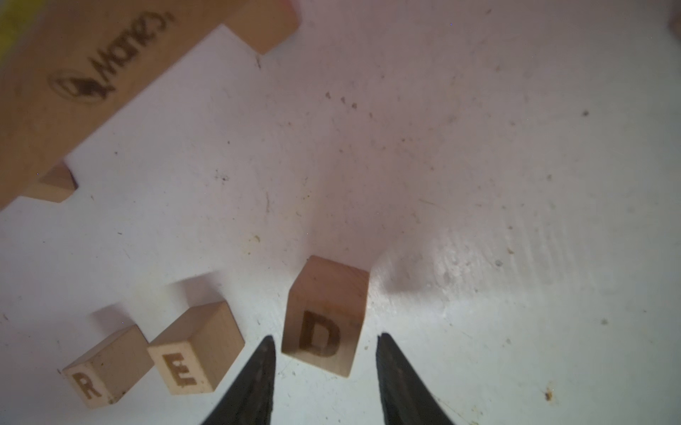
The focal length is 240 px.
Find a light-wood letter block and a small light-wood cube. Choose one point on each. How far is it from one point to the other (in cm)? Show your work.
Light-wood letter block: pixel (105, 372), depth ≈ 14.7 cm
Small light-wood cube: pixel (195, 350), depth ≈ 11.6 cm
Gap across the image ≈ 7.9 cm
Depth gap = 14.7 - 11.6 = 3.1 cm
Total distance = sqrt(gap across the image^2 + depth gap^2) = sqrt(7.9^2 + 3.1^2) = 8.5 cm
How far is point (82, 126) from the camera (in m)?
0.069
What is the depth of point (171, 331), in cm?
13.0
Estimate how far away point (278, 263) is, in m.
0.126
